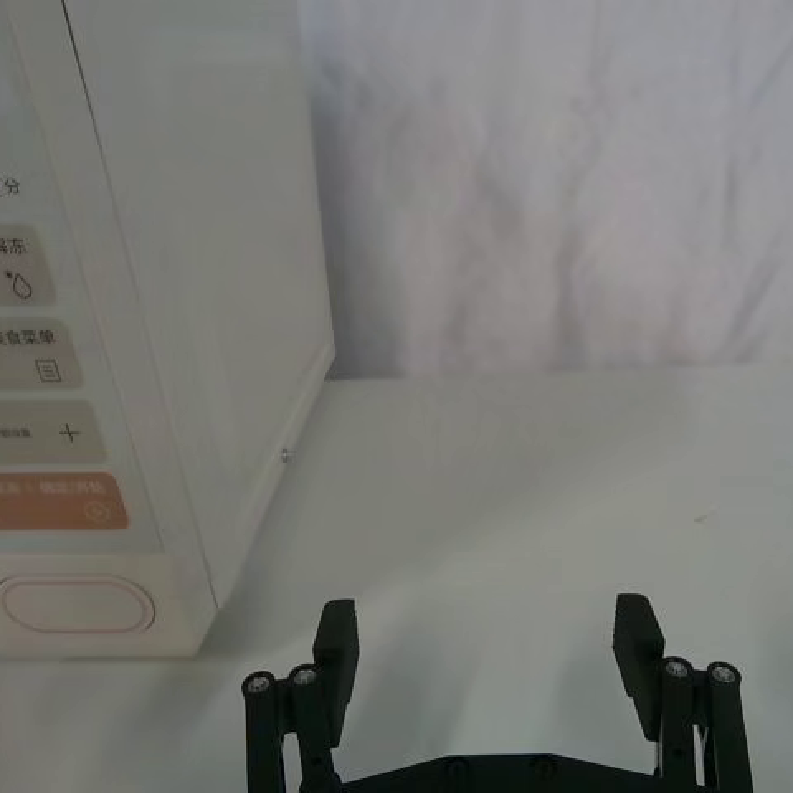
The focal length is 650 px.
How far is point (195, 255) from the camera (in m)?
0.25
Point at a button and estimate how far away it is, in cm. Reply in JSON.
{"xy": [78, 605], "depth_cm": 24.2}
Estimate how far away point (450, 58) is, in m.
0.46
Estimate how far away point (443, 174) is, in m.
0.49
